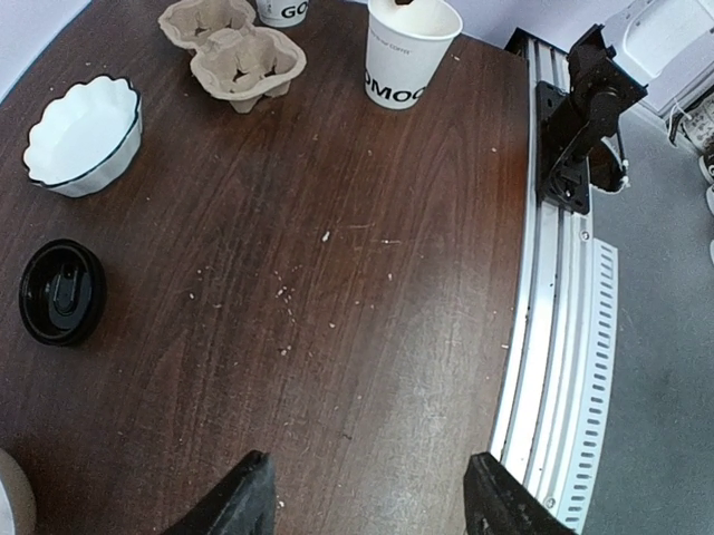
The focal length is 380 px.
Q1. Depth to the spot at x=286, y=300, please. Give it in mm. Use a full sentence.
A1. From the lens, the spot at x=286, y=300 is about 299 millimetres away.

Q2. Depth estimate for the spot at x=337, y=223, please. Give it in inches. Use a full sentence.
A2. The z-distance from the camera to the spot at x=337, y=223 is 12.8 inches.

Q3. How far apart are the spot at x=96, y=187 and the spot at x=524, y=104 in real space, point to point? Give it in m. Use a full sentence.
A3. The spot at x=96, y=187 and the spot at x=524, y=104 are 0.495 metres apart.

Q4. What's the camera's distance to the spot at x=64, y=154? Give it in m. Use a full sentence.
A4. The camera is separated from the spot at x=64, y=154 by 0.294 metres.

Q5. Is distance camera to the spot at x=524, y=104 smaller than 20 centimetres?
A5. No

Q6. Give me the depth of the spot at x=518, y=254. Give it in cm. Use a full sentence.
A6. The estimated depth of the spot at x=518, y=254 from the camera is 34.4 centimetres.

